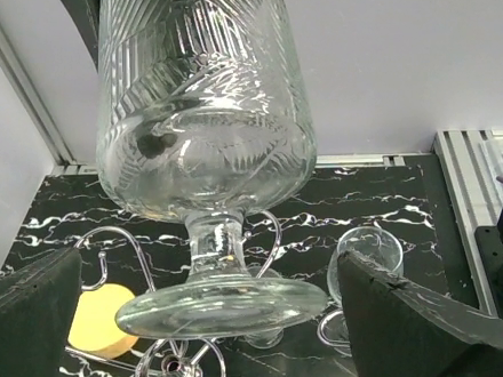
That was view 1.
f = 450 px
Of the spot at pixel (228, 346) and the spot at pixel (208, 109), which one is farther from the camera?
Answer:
The spot at pixel (228, 346)
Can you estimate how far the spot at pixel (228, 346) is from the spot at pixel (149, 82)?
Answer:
542 millimetres
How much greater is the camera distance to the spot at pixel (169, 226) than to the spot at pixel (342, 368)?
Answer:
175 millimetres
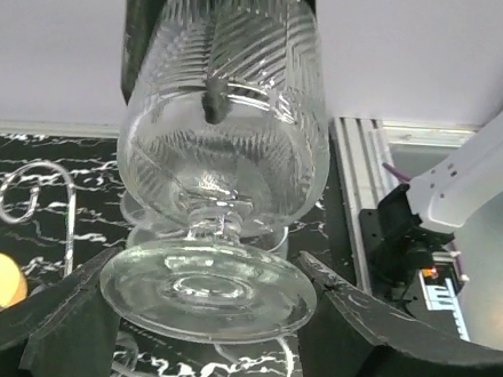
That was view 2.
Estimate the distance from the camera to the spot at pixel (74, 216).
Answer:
665 millimetres
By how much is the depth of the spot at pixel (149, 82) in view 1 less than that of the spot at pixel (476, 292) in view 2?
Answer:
539 millimetres
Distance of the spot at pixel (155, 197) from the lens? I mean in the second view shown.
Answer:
138 millimetres
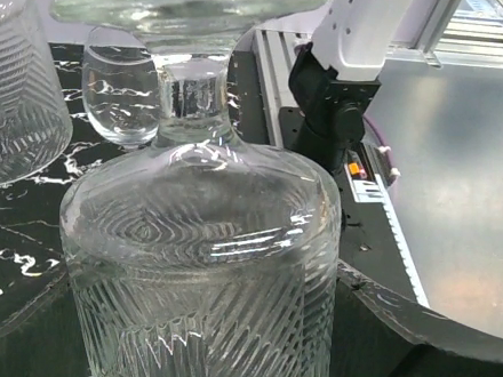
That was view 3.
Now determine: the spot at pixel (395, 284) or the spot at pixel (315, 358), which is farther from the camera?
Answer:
The spot at pixel (395, 284)
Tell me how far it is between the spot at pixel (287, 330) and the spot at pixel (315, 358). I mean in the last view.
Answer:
17 millimetres
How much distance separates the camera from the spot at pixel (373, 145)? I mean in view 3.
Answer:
617 millimetres
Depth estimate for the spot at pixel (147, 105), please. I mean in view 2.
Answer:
132 millimetres
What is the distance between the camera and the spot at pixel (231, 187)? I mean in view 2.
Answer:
135 millimetres
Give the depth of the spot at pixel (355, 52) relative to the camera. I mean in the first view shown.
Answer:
722 millimetres
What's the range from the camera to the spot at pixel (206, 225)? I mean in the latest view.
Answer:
93 millimetres
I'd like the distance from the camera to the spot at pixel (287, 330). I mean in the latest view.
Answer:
102 millimetres
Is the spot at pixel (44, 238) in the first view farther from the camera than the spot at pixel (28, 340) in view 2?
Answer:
Yes
